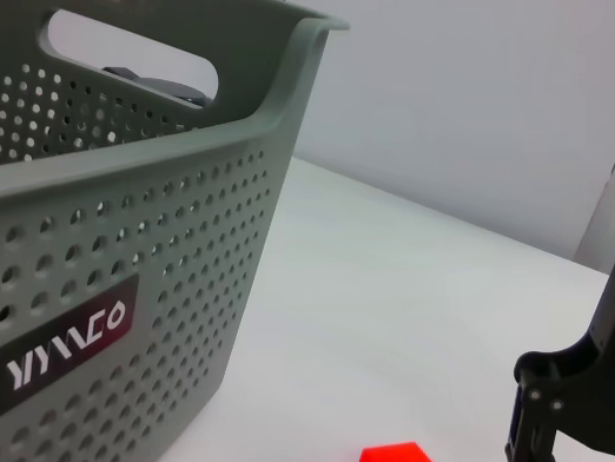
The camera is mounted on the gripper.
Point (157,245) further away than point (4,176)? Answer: Yes.
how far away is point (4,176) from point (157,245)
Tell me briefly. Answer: Just about 83 mm.
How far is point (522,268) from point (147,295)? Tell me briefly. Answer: Approximately 536 mm.
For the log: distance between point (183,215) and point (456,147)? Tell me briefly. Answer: ~631 mm
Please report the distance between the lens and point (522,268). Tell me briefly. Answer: Close to 697 mm.
